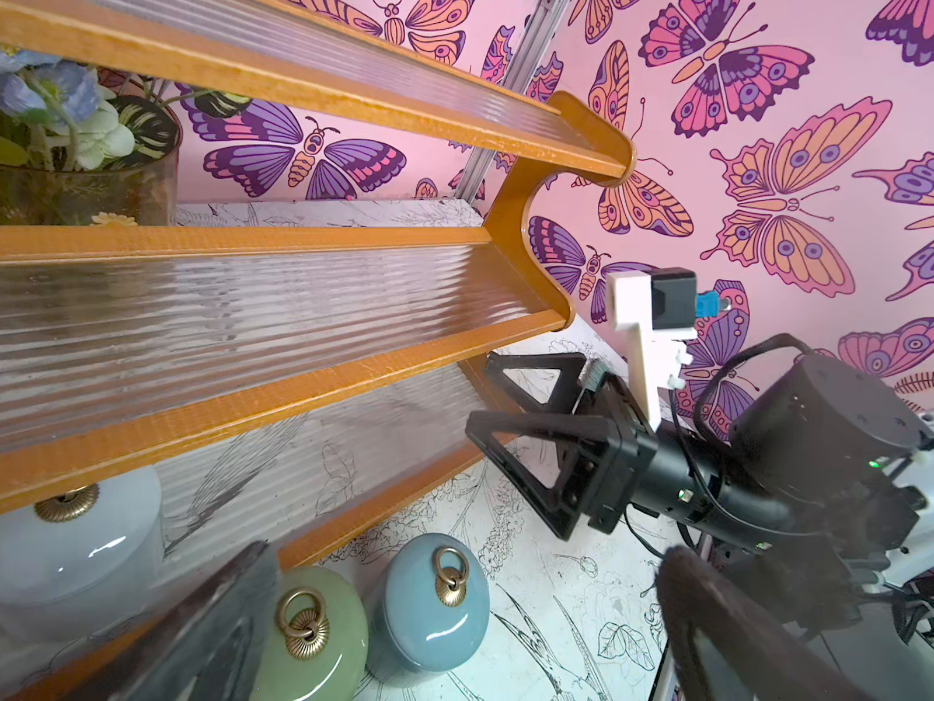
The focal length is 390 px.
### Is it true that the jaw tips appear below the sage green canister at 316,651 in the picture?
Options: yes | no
no

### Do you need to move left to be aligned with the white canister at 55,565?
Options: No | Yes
Yes

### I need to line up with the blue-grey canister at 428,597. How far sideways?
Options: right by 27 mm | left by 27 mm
left by 27 mm

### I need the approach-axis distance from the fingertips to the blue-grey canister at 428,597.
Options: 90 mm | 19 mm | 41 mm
90 mm

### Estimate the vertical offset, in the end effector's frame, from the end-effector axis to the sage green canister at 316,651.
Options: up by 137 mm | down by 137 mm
down by 137 mm

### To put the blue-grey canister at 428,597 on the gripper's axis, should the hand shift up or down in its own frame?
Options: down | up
down

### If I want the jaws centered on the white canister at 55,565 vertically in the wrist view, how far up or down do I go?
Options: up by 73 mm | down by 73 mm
down by 73 mm

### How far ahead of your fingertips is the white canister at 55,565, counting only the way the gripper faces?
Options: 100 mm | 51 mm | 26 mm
51 mm

